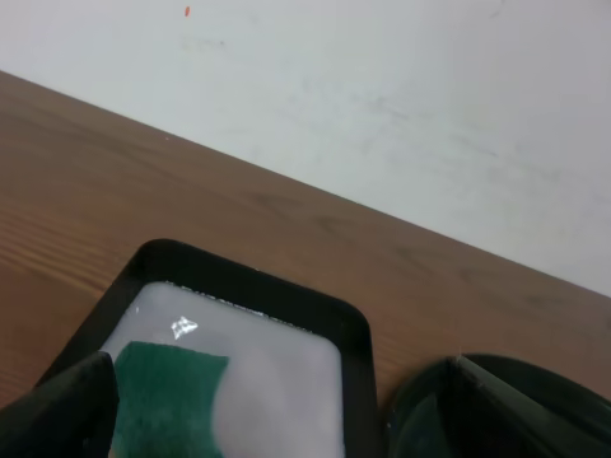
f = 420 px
<question>Can you see if the green sponge is left of the fingertips? Return a boolean.</question>
<answer>True</answer>
<question>What's the image-vertical offset of the green sponge from the gripper's line in the wrist camera? Tell me briefly.</question>
<answer>Looks like 4.3 in down.</answer>
<question>What depth would a depth sensor at the camera report for the green sponge? Tell me briefly.</question>
<answer>Close to 9.4 in.</answer>
